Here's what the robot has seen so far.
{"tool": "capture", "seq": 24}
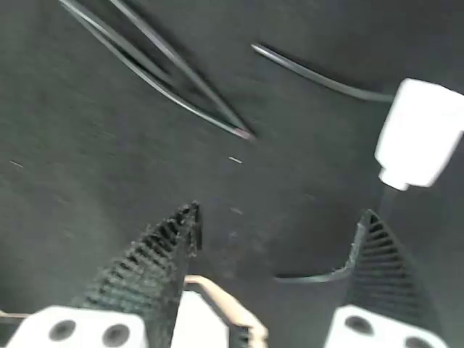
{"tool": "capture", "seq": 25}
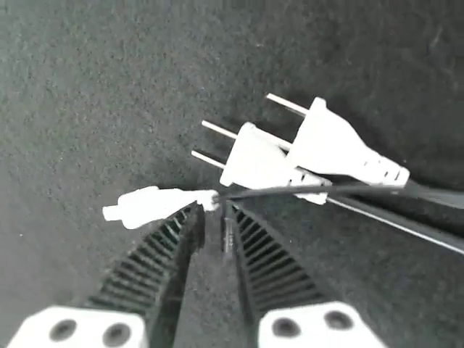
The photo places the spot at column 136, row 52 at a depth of 14 centimetres.
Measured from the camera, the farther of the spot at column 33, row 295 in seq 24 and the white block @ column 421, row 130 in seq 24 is the spot at column 33, row 295 in seq 24.
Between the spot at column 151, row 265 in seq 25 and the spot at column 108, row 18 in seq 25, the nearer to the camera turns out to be the spot at column 151, row 265 in seq 25.
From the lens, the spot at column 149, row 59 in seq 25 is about 14 centimetres away.
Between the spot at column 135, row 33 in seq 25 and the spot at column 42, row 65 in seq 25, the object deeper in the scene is the spot at column 42, row 65 in seq 25.
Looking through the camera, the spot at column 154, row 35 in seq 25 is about 14 centimetres away.
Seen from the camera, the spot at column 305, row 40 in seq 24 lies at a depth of 18 centimetres.
